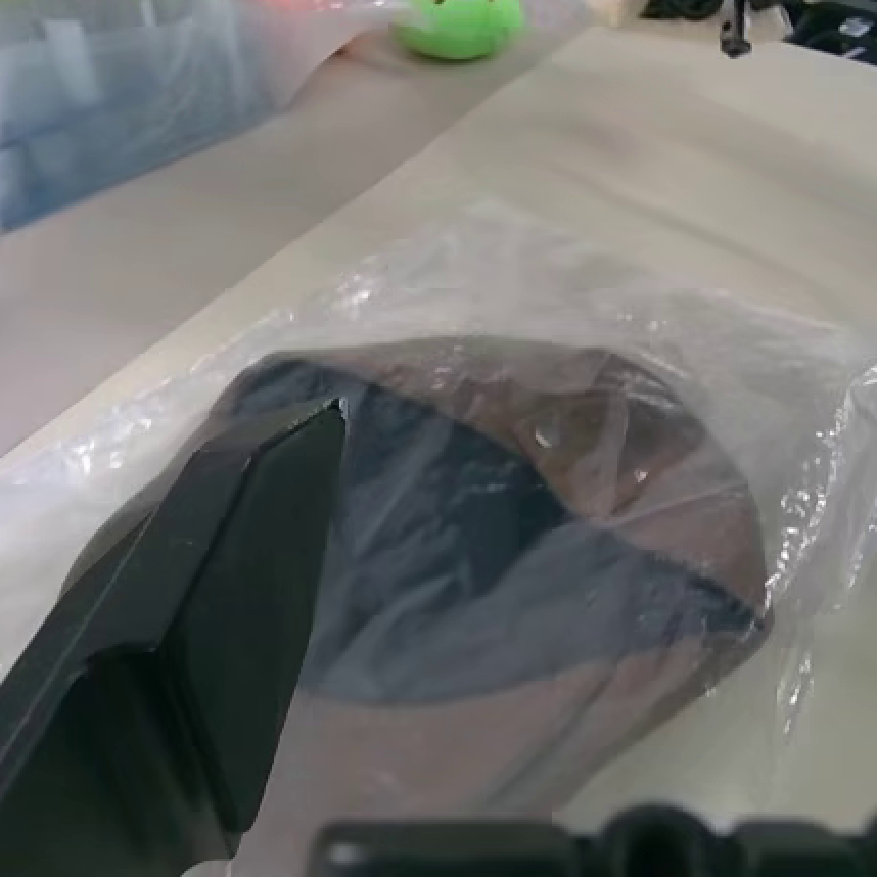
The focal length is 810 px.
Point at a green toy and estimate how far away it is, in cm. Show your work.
Pixel: (463, 19)
Edge pixels: (399, 21), (524, 21)
Apparent span = 524 − 399 = 125 px
Physical span ≈ 9.2 cm
Distance from the camera = focal length × physical span ÷ apparent span = 810 × 9.2 ÷ 125 = 59.6 cm
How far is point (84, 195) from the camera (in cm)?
40.3
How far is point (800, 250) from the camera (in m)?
0.443
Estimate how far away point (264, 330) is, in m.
0.348
